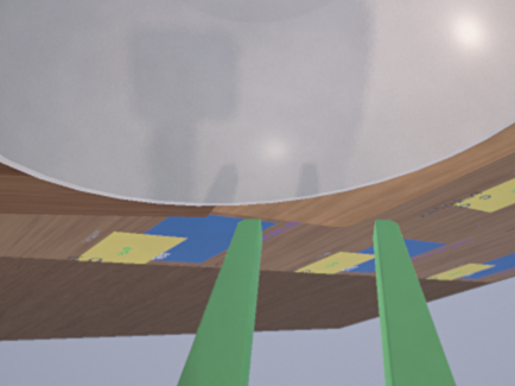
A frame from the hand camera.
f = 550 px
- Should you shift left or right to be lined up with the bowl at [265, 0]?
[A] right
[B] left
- B
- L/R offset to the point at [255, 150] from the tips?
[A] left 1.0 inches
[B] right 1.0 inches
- A
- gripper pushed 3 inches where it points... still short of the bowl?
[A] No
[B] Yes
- B
